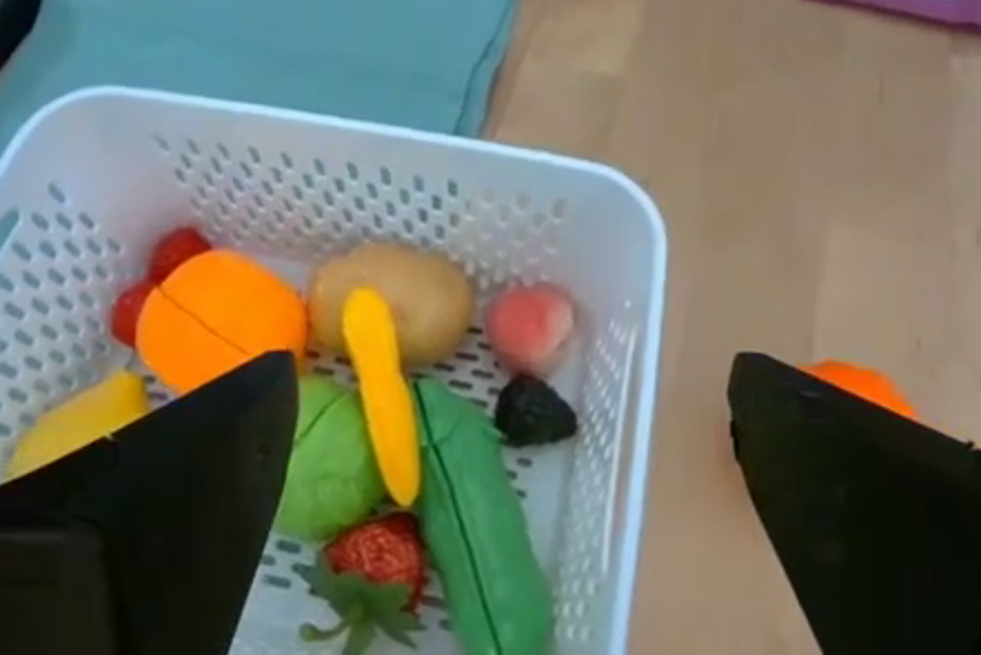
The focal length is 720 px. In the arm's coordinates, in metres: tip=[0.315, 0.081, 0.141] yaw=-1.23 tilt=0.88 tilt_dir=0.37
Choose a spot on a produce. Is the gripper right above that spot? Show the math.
Produce: pixel (500, 500)
Where the gripper would land: (505, 529)
Gap right in the image ≈ -0.001 m
Gap up in the image ≈ 0.008 m
Image right, in the arm's axes = (cos(yaw), sin(yaw)) = (cos(-1.23), sin(-1.23)) = (0.334, -0.942)
Image up, in the arm's axes = (-sin(yaw), cos(yaw)) = (0.942, 0.334)
Move = gap right × image right + gap up × image up = -0.001 × (0.334, -0.942) + 0.008 × (0.942, 0.334) = (0.007, 0.004) m
Goal = tip + move = (0.315, 0.081) + (0.007, 0.004) = (0.322, 0.085) m
Distance to move = √(0.007² + 0.004²) = 0.008 m
Lined up (within 0.02 m)? 0.008 < 0.02, so yes
